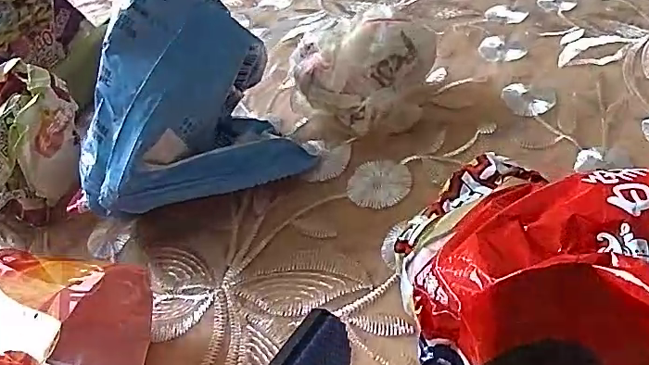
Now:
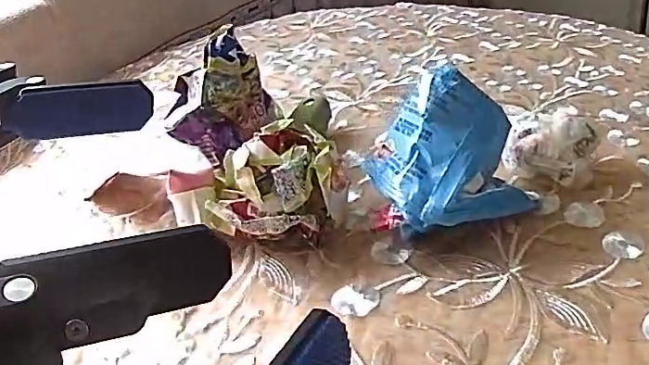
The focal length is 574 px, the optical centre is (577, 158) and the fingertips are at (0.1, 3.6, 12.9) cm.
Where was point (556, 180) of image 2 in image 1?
[347, 123]
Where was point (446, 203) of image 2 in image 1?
[121, 180]
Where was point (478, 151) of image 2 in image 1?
[169, 96]
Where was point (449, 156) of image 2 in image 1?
[127, 106]
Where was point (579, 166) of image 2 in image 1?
[380, 101]
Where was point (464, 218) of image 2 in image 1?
[165, 198]
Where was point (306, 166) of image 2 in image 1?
[9, 125]
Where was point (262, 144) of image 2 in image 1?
out of view
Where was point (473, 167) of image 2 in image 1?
[156, 124]
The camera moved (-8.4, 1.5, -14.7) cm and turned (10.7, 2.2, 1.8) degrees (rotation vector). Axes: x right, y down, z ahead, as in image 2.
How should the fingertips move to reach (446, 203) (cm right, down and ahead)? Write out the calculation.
In image 1: (121, 180)
Lens distortion: too large to triangulate
Estimated depth ≈ 27.6 cm
Right of the camera = (x - centre x) * depth / focal length = (446 - 577) * 27.6 / 574 = -6.3 cm
Down from the camera = (y - centre y) * depth / focal length = (203 - 158) * 27.6 / 574 = 2.2 cm
From the fingertips = (right, down, depth) - fingertips = (-6.3, 2.2, 27.6) - (0.1, 3.6, 12.9) = (-6.4, -1.4, 14.7) cm
Between the fingers? no
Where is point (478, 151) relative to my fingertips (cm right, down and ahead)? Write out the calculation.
In image 1: (169, 96)
Lens distortion: too large to triangulate
Estimated depth ≈ 29.1 cm
Right of the camera = (x - centre x) * depth / focal length = (478 - 577) * 29.1 / 574 = -5.0 cm
Down from the camera = (y - centre y) * depth / focal length = (151 - 158) * 29.1 / 574 = -0.4 cm
From the fingertips = (right, down, depth) - fingertips = (-5.0, -0.4, 29.1) - (0.1, 3.6, 12.9) = (-5.1, -4.0, 16.2) cm
Between the fingers? no
